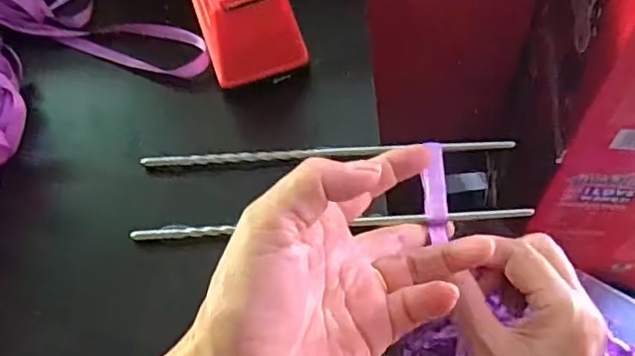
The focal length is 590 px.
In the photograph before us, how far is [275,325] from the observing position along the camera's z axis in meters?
0.22

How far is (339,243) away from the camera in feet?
0.90

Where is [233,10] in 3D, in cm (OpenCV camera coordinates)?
(-4.9, -9.8, 34.0)

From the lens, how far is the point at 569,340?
27.1 centimetres

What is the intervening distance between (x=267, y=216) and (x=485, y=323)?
0.13 metres

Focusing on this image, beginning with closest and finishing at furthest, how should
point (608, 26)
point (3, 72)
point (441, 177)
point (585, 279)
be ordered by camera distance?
1. point (441, 177)
2. point (3, 72)
3. point (608, 26)
4. point (585, 279)

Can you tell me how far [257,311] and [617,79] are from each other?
35.7 centimetres

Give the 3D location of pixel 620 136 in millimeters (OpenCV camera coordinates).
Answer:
(257, -35, 497)

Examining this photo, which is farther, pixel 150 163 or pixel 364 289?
pixel 150 163

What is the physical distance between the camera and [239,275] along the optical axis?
217mm

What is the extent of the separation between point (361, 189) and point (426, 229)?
100 millimetres

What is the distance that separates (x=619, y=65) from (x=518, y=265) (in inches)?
8.63

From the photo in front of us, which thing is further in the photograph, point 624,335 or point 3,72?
point 624,335

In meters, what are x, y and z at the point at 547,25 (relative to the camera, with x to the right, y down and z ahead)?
(0.243, -0.161, 0.618)

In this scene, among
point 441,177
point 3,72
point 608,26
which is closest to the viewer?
point 441,177

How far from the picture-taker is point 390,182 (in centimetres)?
29.8

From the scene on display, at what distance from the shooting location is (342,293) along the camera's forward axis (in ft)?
0.86

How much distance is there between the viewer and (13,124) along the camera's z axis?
360 millimetres

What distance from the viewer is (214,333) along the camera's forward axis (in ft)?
0.70

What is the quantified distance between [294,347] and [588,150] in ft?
1.32

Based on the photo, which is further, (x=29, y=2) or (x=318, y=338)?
(x=29, y=2)

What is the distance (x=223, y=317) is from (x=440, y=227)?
0.15 m

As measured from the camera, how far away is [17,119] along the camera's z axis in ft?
1.19
